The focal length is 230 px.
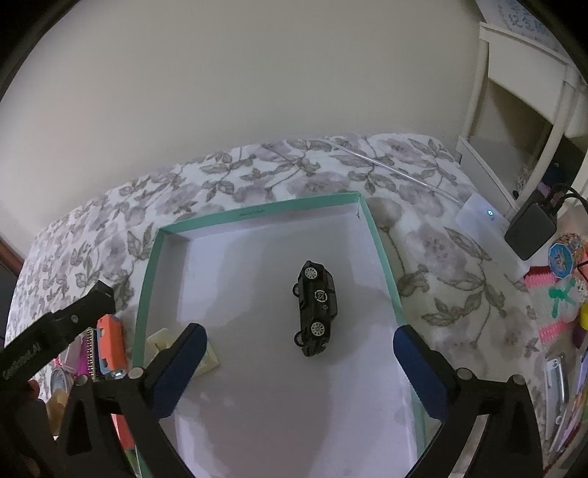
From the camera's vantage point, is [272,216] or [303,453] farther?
[272,216]

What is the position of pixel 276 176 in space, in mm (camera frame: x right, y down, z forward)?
(-29, -112, 291)

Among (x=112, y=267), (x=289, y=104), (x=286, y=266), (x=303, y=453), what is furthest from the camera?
(x=289, y=104)

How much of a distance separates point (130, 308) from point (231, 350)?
5.78 inches

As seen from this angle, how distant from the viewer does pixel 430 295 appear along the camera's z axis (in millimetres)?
185

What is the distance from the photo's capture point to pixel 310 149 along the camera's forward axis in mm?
317

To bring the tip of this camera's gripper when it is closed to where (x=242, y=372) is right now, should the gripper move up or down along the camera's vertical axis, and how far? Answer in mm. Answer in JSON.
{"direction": "down", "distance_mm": 57}

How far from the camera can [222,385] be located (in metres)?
0.161

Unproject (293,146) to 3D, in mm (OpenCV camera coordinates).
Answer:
(-7, -177, 326)

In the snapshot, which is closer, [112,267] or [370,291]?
[370,291]

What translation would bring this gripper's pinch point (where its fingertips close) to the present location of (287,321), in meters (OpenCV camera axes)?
(-0.010, 0.016, 0.058)

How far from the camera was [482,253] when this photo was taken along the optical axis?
19.9 centimetres

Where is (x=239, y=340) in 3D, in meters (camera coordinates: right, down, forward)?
(-0.050, 0.070, 0.182)

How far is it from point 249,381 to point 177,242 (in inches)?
6.96

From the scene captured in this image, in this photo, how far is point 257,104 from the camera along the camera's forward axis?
0.979 ft

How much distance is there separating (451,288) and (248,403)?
213mm

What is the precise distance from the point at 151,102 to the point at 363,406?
19.83 inches

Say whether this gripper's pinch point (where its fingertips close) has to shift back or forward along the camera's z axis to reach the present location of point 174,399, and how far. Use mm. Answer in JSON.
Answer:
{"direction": "back", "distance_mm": 62}

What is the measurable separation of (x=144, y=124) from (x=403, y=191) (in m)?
0.445

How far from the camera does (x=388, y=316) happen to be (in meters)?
0.179

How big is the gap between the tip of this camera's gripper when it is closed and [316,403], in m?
0.079

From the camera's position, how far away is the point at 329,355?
6.63 inches

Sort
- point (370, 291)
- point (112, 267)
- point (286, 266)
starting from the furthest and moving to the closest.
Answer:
1. point (112, 267)
2. point (286, 266)
3. point (370, 291)

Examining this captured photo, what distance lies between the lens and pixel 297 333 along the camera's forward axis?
0.175 m

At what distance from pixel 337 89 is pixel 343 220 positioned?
0.766ft

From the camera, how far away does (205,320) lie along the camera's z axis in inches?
7.64
